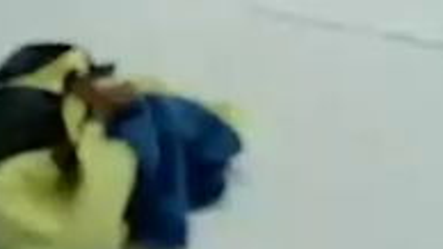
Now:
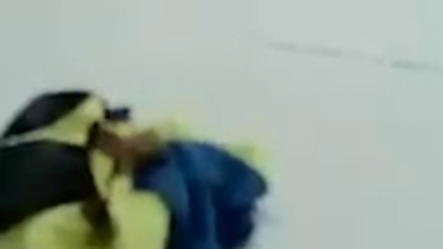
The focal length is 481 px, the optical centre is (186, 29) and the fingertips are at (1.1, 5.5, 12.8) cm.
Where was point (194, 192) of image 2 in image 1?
[166, 144]
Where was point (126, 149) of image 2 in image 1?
[100, 97]
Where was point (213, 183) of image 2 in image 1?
[186, 137]
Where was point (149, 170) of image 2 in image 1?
[122, 120]
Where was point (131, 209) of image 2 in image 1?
[99, 155]
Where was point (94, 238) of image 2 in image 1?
[62, 184]
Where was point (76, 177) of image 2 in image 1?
[49, 123]
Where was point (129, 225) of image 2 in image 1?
[95, 170]
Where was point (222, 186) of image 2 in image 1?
[195, 140]
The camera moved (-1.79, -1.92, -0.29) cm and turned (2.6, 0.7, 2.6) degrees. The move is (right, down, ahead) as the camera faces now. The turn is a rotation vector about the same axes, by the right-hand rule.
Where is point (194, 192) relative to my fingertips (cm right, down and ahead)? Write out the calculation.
In image 1: (166, 144)
Lens distortion: small
Without the rotation = (166, 144) rotated by (-2.6, -0.7, -2.6) degrees = (166, 168)
Parallax in x = 166 - 194 = -28 px
Pixels from centre = 166 - 186 = -20 px
Depth = (focal length × move right - pixels from centre × move ahead) / parallax = (481 × (-1.79) - (-20) × (-0.29)) / (-28) = (-860.99 - 5.8) / (-28) = -866.79 / (-28) = 31.0 cm
Right of the camera ≈ 0.6 cm
Down from the camera ≈ 11.0 cm
From the fingertips = (right, down, depth) - fingertips = (0.6, 11.0, 31.0) - (1.1, 5.5, 12.8) = (-0.5, 5.5, 18.2) cm
Would closing now pinch that exact spot? no
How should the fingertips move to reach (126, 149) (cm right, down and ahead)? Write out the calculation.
In image 1: (100, 97)
Lens distortion: small
Without the rotation = (100, 97) rotated by (-2.6, -0.7, -2.6) degrees = (97, 124)
Parallax in x = 97 - 126 = -29 px
Pixels from centre = 97 - 186 = -89 px
Depth = (focal length × move right - pixels from centre × move ahead) / parallax = (481 × (-1.79) - (-89) × (-0.29)) / (-29) = (-860.99 - 25.81) / (-29) = -886.8 / (-29) = 30.6 cm
Right of the camera ≈ -3.9 cm
Down from the camera ≈ 7.9 cm
From the fingertips = (right, down, depth) - fingertips = (-3.9, 7.9, 30.6) - (1.1, 5.5, 12.8) = (-5.0, 2.4, 17.8) cm
Would closing now pinch that exact spot? no
